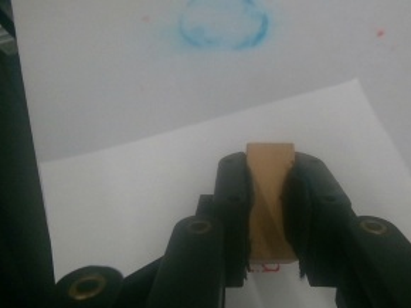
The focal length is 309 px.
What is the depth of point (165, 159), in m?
0.135
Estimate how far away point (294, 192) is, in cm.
9.4
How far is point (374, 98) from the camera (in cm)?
14.9
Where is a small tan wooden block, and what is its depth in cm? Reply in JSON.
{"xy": [269, 206], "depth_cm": 9.6}
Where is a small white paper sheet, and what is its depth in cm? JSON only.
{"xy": [149, 192], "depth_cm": 12.9}
